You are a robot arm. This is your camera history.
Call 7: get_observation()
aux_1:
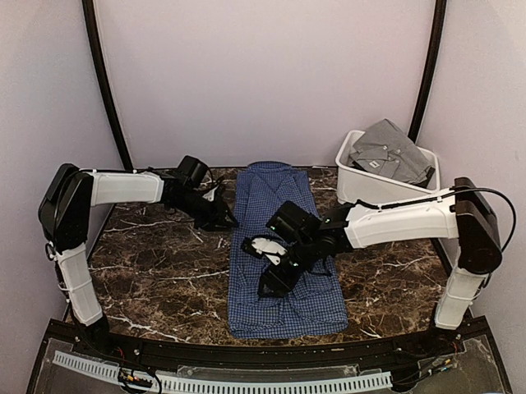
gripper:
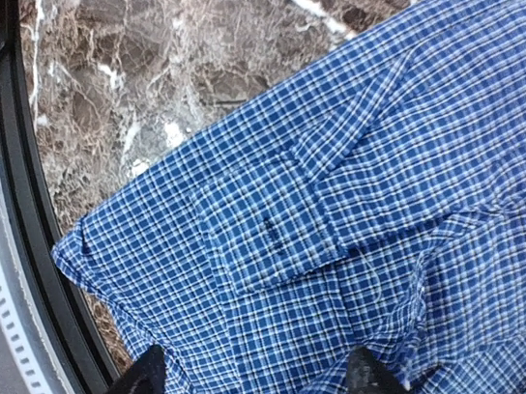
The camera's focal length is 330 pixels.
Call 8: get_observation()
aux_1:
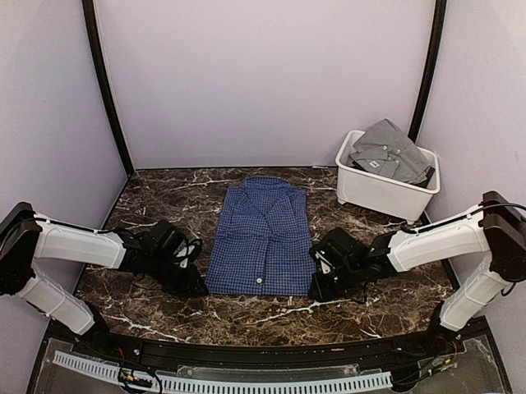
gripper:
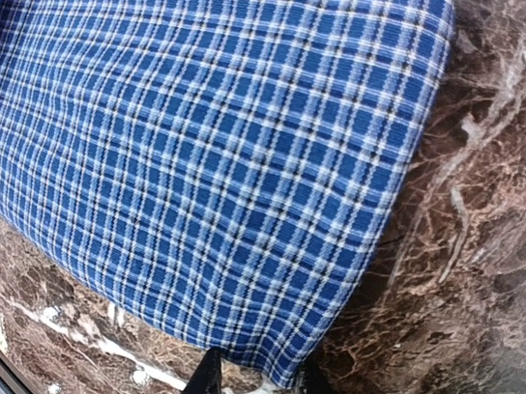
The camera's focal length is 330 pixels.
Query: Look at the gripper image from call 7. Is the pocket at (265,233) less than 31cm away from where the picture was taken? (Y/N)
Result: Y
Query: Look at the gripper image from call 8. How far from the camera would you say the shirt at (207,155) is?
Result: ~8.7cm
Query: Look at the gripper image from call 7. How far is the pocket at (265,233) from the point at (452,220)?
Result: ~8.0cm
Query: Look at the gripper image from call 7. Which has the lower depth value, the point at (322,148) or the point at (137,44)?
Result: the point at (322,148)
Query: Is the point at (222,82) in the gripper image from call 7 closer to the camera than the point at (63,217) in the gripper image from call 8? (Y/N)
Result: N
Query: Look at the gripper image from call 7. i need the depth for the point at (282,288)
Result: ~14.0cm
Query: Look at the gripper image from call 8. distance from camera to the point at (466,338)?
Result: ~7.8cm
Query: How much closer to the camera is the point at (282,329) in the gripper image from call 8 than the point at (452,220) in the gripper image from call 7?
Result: 3.4cm
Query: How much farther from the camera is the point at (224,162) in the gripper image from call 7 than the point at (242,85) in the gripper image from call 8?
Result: 6.8cm
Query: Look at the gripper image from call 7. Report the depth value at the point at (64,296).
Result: ~19.3cm
